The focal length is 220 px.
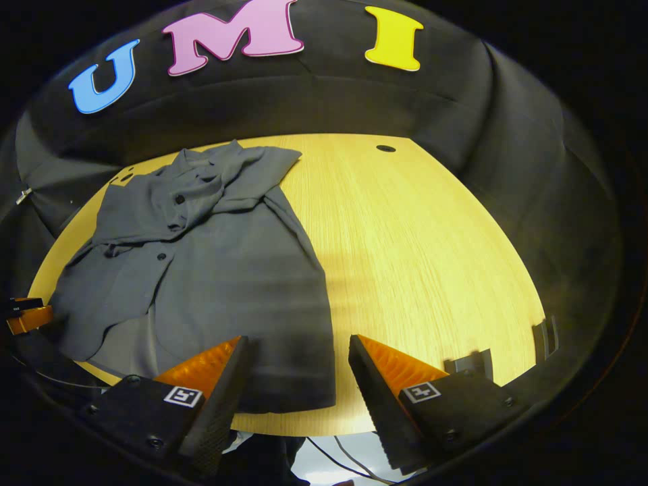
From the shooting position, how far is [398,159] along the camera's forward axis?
47.4 cm

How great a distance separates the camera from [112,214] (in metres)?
0.237

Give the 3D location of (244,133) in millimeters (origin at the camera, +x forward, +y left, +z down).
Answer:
(557, 230, -389)

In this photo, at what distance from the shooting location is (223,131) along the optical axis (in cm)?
53.3

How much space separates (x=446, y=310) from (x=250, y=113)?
670 millimetres

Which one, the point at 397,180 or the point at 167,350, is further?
the point at 397,180

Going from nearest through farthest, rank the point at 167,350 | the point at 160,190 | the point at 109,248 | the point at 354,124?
the point at 167,350, the point at 109,248, the point at 160,190, the point at 354,124

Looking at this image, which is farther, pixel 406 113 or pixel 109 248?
pixel 406 113

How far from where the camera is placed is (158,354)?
0.144 m

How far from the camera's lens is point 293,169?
16.25 inches

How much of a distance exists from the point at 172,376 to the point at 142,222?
0.300 meters

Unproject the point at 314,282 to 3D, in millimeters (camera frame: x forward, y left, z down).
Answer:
(221, 9, 46)

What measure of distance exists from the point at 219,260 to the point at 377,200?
25.6 centimetres

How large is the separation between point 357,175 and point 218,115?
456 millimetres

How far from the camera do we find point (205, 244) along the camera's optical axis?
0.256 meters

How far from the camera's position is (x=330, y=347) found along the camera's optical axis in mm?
172

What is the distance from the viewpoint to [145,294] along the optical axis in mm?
188

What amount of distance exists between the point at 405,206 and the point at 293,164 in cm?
25.1

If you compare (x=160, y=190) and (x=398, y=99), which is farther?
(x=398, y=99)

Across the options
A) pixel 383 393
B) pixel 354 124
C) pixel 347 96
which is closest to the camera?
pixel 383 393

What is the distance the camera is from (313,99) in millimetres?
478

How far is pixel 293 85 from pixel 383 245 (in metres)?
0.522

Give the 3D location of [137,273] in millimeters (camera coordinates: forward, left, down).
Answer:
(209, 249, 45)
